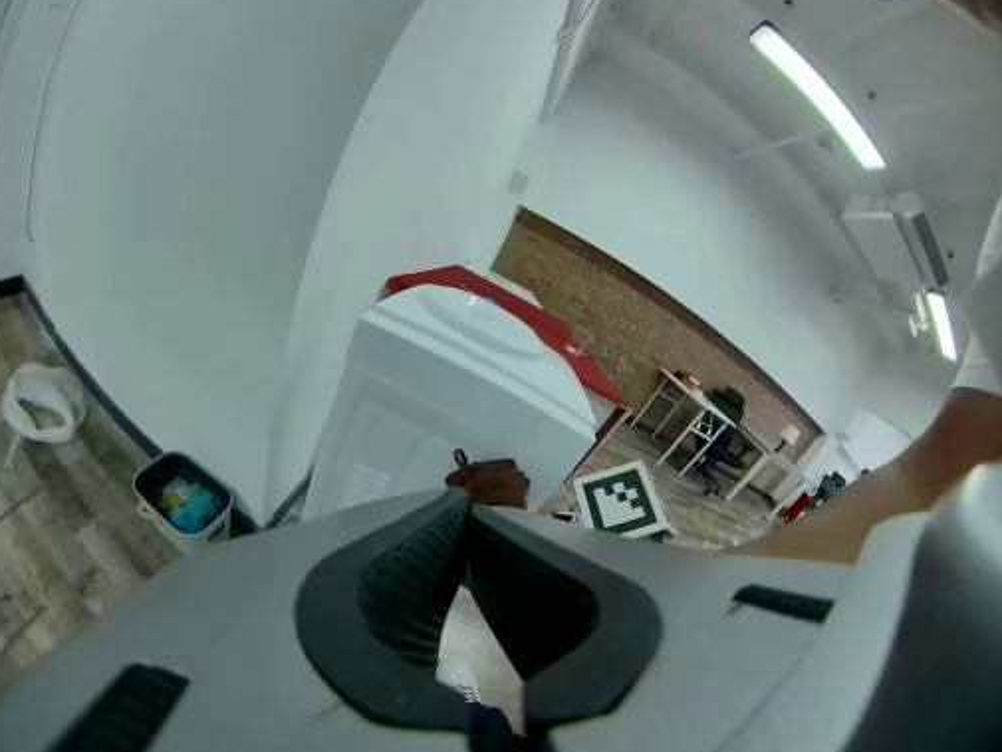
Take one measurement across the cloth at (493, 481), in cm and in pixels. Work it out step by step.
True size ≈ 9.0 cm
Opposite edges: (447, 476), (528, 485)
Size in pixels = √((528 - 447)² + (485 - 476)²) = 81 px
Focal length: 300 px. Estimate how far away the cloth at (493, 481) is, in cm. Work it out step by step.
Depth = focal length · true size / size in pixels = 300 · 9.0 / 81 = 33.3 cm
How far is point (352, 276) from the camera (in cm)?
57.3
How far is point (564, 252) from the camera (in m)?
2.63
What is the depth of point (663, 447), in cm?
304.6
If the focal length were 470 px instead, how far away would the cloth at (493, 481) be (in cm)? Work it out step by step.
Depth = focal length · true size / size in pixels = 470 · 9.0 / 81 = 52.2 cm
